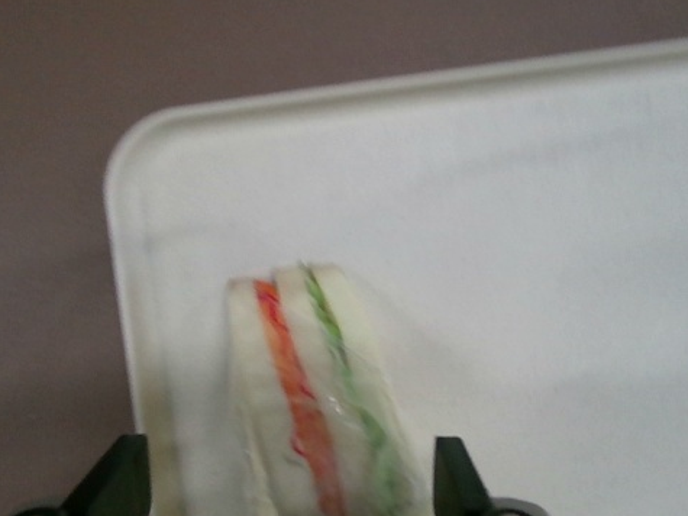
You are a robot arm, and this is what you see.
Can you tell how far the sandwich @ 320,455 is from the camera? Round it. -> Around 19 cm.
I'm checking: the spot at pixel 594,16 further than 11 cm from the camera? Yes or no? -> Yes.
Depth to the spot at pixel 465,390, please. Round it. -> Around 24 cm.
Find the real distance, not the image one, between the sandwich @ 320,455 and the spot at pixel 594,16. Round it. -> Around 22 cm.
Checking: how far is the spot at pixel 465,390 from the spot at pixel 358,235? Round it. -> Around 8 cm.
